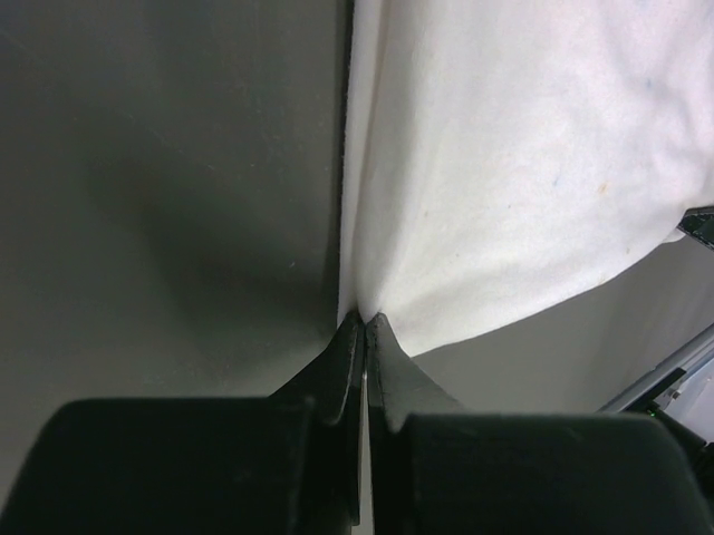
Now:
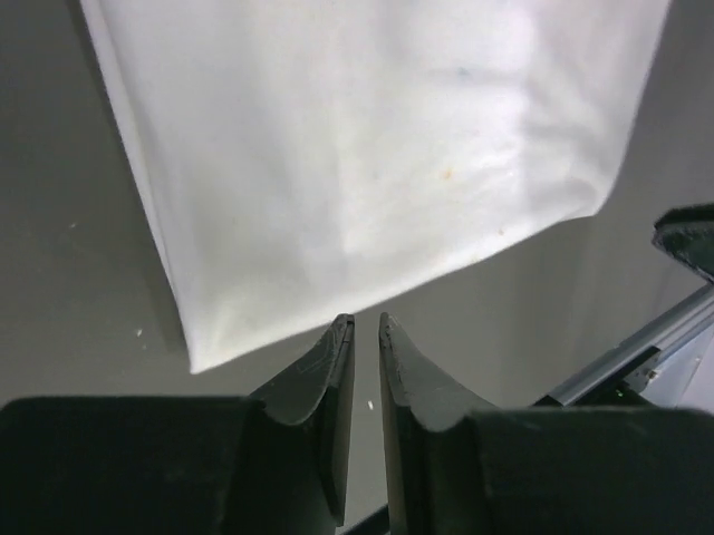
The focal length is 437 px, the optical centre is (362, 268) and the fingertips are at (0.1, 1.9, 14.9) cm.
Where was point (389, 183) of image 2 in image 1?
[562, 191]
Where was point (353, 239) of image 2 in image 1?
[518, 247]
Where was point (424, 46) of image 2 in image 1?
[630, 52]
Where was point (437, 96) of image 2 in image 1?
[624, 105]
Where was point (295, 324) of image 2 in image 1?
[451, 334]
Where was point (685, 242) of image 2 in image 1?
out of view
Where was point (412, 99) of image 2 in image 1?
[606, 105]
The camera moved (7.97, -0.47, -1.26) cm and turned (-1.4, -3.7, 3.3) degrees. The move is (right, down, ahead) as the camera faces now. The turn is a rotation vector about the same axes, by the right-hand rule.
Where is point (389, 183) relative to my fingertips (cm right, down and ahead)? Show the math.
Same point in image 1: (562, 191)
Lens distortion: small
Corrected for the turn = (562, 191) rotated by (1.4, 3.7, -3.3) degrees = (593, 165)
Disparity in x = 593 - 389 = 204 px
Pixels from centre = 593 - 362 = 231 px
Depth = (focal length * move right - pixels from centre * move ahead) / disparity = (437 * 7.97 - 231 * (-1.26)) / 204 = (3482.89 - (-291.06)) / 204 = 3773.95 / 204 = 18.5 cm
Right of the camera = (x - centre x) * depth / focal length = (389 - 362) * 18.5 / 437 = 1.1 cm
Down from the camera = (y - centre y) * depth / focal length = (183 - 268) * 18.5 / 437 = -3.6 cm
From the fingertips = (right, down, depth) - fingertips = (1.1, -3.6, 18.5) - (0.1, 1.9, 14.9) = (1.0, -5.5, 3.6) cm
Between the fingers? no
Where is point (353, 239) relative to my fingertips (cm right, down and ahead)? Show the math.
Same point in image 1: (518, 247)
Lens distortion: small
Corrected for the turn = (518, 247) rotated by (1.4, 3.7, -3.3) degrees = (549, 226)
Disparity in x = 549 - 353 = 196 px
Pixels from centre = 549 - 362 = 187 px
Depth = (focal length * move right - pixels from centre * move ahead) / disparity = (437 * 7.97 - 187 * (-1.26)) / 196 = (3482.89 - (-235.62)) / 196 = 3718.51 / 196 = 19.0 cm
Right of the camera = (x - centre x) * depth / focal length = (353 - 362) * 19.0 / 437 = -0.4 cm
Down from the camera = (y - centre y) * depth / focal length = (239 - 268) * 19.0 / 437 = -1.3 cm
From the fingertips = (right, down, depth) - fingertips = (-0.4, -1.3, 19.0) - (0.1, 1.9, 14.9) = (-0.5, -3.2, 4.1) cm
Between the fingers? no
